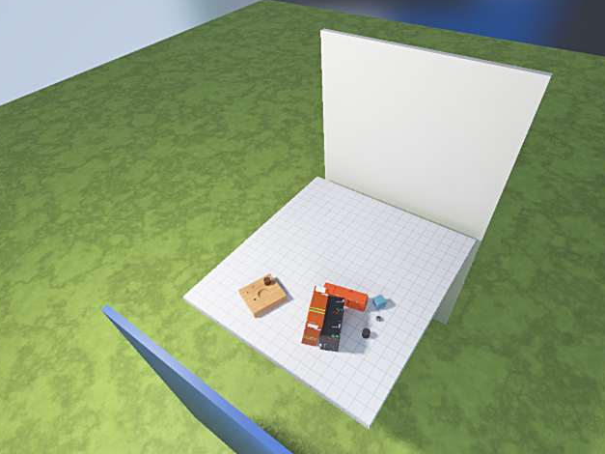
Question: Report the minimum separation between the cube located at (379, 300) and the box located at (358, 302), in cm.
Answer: 1.5 centimetres

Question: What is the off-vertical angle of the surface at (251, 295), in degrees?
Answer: 90 deg

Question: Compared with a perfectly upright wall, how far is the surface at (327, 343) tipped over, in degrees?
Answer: 1 deg

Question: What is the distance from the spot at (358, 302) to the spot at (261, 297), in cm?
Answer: 30.8 centimetres

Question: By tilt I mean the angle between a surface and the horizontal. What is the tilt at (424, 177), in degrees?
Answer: 90 deg

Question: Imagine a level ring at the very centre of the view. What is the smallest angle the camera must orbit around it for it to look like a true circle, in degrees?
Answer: 46 deg

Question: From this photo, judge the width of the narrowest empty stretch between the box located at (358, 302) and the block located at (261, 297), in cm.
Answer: 11.0 centimetres

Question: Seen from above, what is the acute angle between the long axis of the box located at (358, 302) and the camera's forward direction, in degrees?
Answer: 63 deg

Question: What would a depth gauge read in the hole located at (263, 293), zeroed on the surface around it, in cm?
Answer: 0.7 centimetres

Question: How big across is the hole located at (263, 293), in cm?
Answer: 3.8 centimetres

